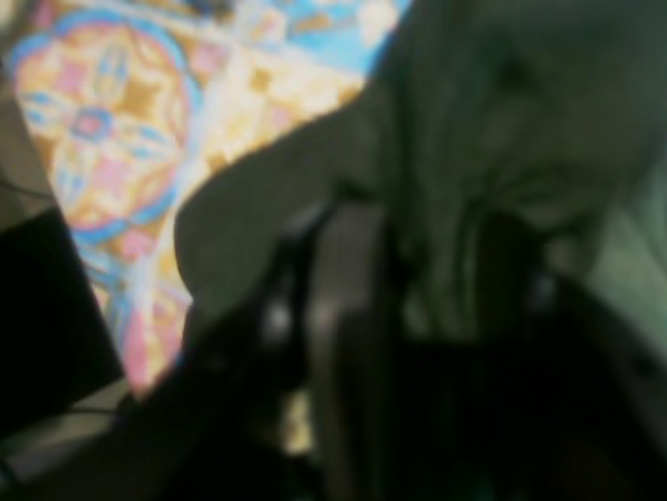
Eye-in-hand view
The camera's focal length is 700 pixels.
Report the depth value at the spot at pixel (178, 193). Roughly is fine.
The camera is 26 centimeters from the spot at pixel (178, 193).
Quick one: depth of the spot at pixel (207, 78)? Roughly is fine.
26 centimeters or so.
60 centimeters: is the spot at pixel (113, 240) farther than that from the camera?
no
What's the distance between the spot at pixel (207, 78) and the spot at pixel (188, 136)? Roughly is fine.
approx 2 centimeters
